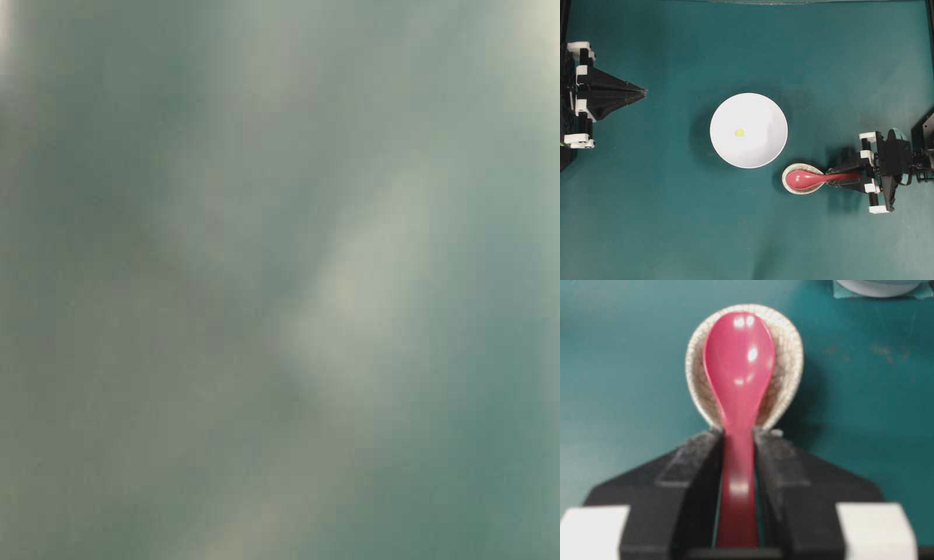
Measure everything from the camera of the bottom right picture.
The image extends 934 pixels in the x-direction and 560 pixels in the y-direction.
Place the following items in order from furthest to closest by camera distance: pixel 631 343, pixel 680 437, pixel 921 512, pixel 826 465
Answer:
pixel 631 343 > pixel 680 437 > pixel 921 512 > pixel 826 465

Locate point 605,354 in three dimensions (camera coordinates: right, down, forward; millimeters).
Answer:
(-90, -46, 244)

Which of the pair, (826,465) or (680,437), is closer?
(826,465)

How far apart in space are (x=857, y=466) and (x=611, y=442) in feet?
0.43

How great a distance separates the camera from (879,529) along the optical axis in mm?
76

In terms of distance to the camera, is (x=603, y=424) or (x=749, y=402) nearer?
(x=749, y=402)

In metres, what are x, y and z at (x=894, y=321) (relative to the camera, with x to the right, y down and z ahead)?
(0.095, -0.066, 0.241)

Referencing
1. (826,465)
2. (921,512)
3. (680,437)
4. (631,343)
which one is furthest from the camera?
(631,343)

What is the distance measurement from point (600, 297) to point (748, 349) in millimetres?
142

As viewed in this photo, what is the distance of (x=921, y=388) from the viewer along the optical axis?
0.21 m

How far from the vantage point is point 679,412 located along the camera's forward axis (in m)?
0.22

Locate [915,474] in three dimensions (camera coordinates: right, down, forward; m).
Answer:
(0.084, 0.024, 0.187)

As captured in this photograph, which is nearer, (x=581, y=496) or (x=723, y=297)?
(x=581, y=496)

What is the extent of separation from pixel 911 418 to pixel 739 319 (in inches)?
4.18

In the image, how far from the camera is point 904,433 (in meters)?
0.20

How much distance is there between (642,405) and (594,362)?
5.0 centimetres

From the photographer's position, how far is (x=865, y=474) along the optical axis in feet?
0.62

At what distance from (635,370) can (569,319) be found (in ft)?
0.24

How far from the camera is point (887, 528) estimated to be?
0.08 metres

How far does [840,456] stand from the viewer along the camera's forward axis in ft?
0.64

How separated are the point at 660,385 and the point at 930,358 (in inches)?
6.30

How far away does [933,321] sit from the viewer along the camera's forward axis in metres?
0.24

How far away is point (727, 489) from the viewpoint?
6.13 inches
